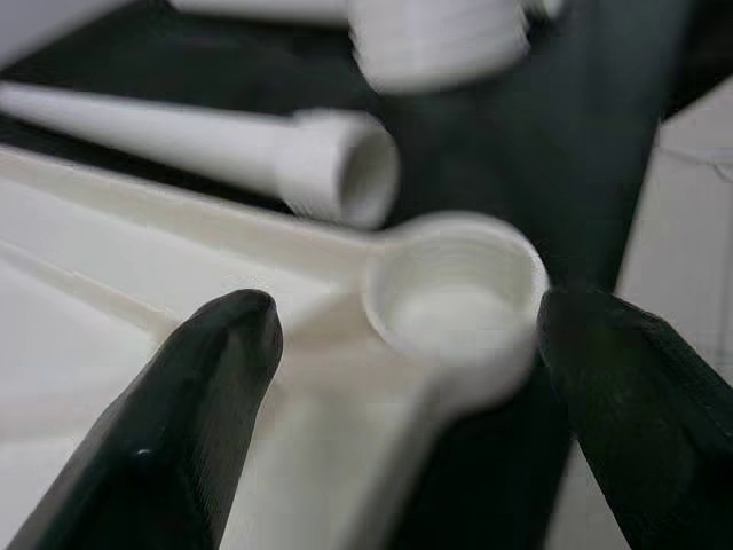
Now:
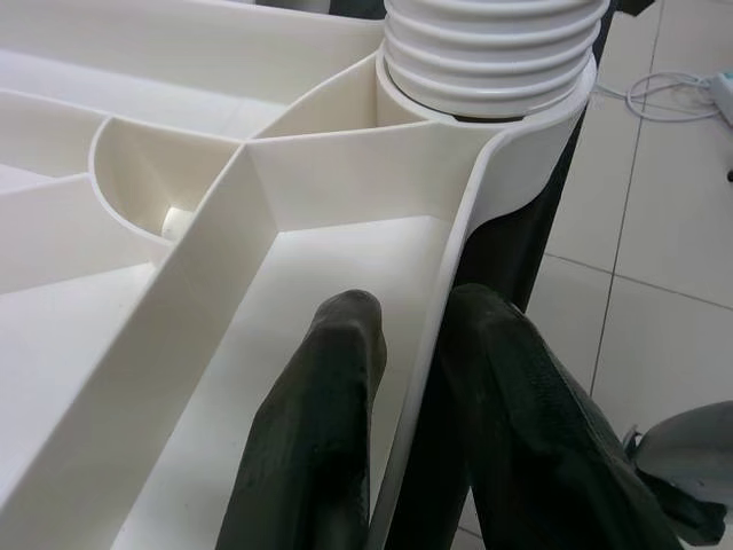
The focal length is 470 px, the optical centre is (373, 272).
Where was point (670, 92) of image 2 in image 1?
out of view
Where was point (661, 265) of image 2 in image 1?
out of view
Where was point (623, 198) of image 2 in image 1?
out of view
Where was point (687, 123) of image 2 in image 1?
out of view
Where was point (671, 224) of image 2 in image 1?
out of view
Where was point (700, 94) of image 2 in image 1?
out of view
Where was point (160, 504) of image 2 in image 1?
out of view
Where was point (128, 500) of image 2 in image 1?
out of view
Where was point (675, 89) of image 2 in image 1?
out of view
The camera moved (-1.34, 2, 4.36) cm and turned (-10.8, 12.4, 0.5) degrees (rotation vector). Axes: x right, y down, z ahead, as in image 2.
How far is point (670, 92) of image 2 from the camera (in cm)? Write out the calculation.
In image 1: out of view, so can't triangulate
Depth by eye ~ 112.8 cm
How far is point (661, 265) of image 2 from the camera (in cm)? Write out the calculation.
In image 1: out of view, so can't triangulate
Depth by eye ~ 92.8 cm
